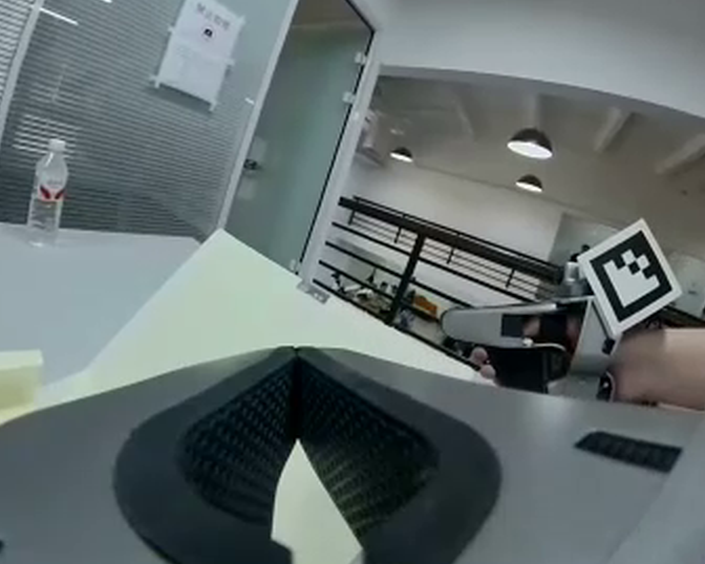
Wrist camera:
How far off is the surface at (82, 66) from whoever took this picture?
0.667m
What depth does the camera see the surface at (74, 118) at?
0.743m
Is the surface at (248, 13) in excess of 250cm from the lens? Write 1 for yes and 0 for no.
0
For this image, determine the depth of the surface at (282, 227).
2.108m
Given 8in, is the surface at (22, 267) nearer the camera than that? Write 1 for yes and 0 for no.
0
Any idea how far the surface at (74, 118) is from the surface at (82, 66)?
0.195m
